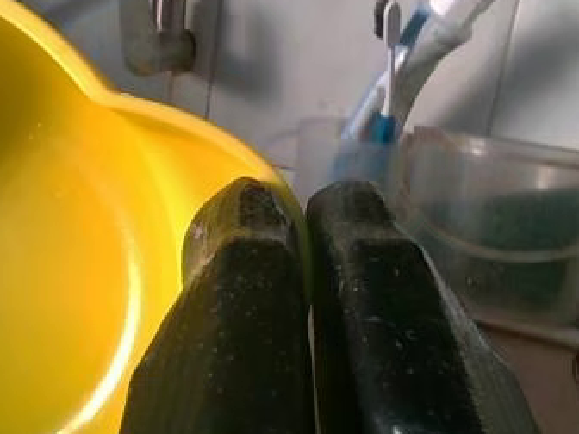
Camera distance of point x=4, y=276 in centimeters?
Answer:
15.2
Is point x=474, y=105 located more distant from the camera compared to point x=21, y=9? Reply YES or NO.
Answer:
YES
How far into the scene is point x=150, y=50, counting from the camera in centimeters?
Answer:
41.3
Find the distance between point x=352, y=64 and the camera. Answer in centimeters.
Answer:
46.1
